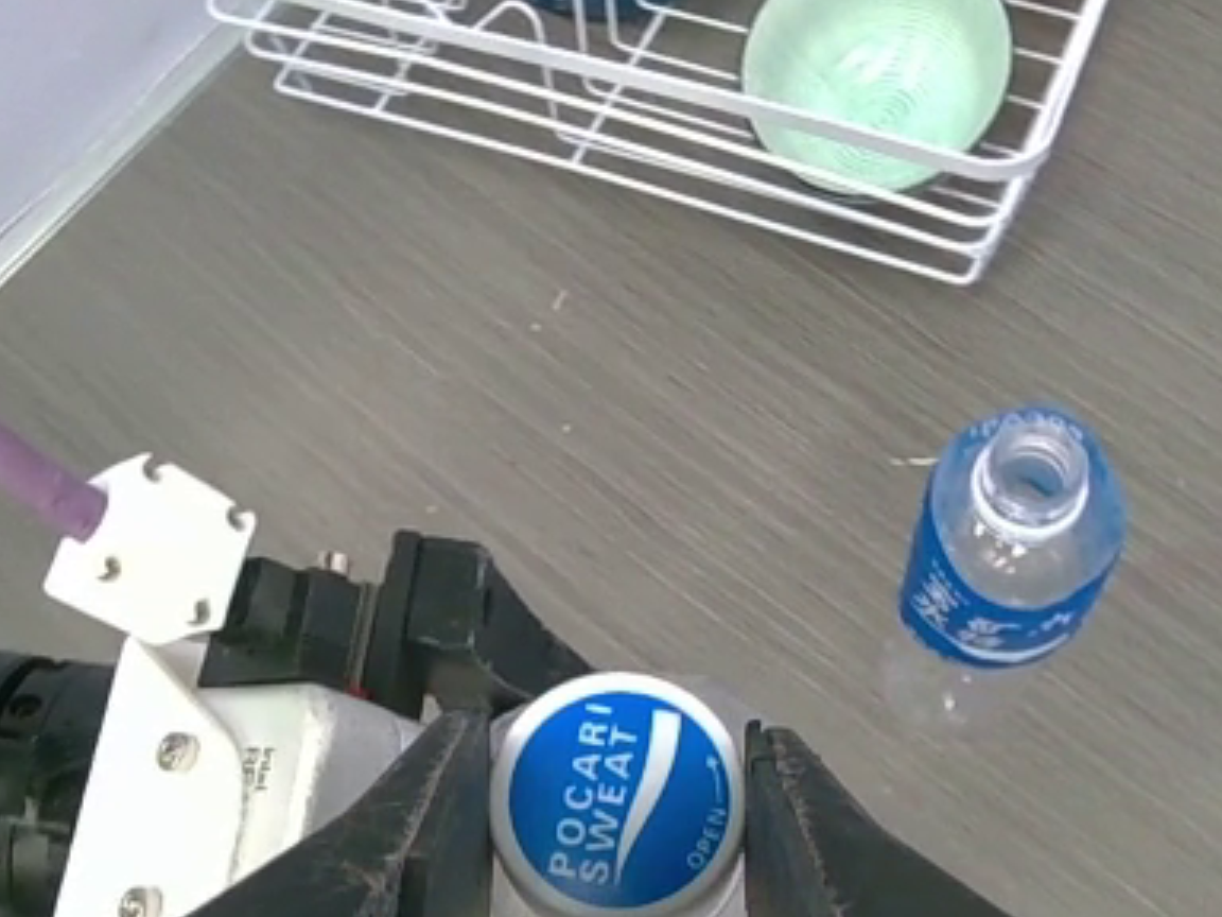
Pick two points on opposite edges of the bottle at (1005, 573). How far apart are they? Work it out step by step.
Physical size ≈ 5.4 cm
Endpoints: (913, 550), (1095, 596)
Apparent size = sqrt((1095 - 913)^2 + (596 - 550)^2) = 188 px
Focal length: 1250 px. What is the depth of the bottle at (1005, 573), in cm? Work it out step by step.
Depth = focal length * physical size / apparent size = 1250 * 5.4 / 188 = 35.9 cm
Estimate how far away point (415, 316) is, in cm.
60.6
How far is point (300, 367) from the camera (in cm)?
60.7
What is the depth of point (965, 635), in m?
0.385
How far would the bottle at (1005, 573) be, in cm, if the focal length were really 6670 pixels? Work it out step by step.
Depth = focal length * physical size / apparent size = 6670 * 5.4 / 188 = 191.6 cm
